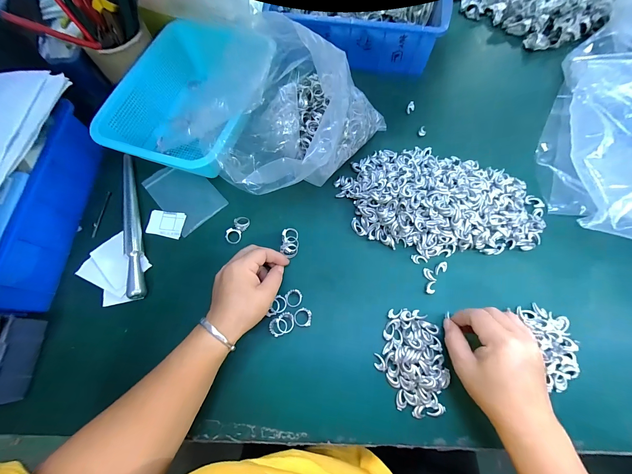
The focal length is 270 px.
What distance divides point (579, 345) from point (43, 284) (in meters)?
0.68

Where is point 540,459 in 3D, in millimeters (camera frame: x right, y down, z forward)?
(182, 180, 218)

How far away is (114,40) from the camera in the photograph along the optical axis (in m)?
0.39

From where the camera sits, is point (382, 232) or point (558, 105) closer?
point (382, 232)

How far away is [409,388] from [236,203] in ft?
1.08

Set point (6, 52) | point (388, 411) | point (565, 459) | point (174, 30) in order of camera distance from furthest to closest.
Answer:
1. point (174, 30)
2. point (6, 52)
3. point (388, 411)
4. point (565, 459)

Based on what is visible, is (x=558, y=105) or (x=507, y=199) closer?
(x=507, y=199)

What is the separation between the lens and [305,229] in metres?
0.39

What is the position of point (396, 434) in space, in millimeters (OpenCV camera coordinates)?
(88, 216, 296)

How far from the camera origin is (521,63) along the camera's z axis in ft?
1.61

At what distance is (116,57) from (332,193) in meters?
0.37

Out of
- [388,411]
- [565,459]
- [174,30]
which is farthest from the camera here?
[174,30]

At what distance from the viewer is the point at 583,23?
486 millimetres

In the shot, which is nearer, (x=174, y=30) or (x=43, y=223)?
(x=43, y=223)

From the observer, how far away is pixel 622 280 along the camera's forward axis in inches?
13.31

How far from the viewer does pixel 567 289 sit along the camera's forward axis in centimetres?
33.9

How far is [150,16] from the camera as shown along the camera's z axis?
41.4cm

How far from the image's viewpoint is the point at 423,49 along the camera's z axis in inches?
17.40

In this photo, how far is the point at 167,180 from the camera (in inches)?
16.92

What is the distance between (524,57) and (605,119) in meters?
0.20

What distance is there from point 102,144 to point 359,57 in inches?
16.47

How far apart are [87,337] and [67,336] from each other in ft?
0.10

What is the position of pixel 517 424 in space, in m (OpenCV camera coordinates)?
(0.173, 0.160, 0.231)
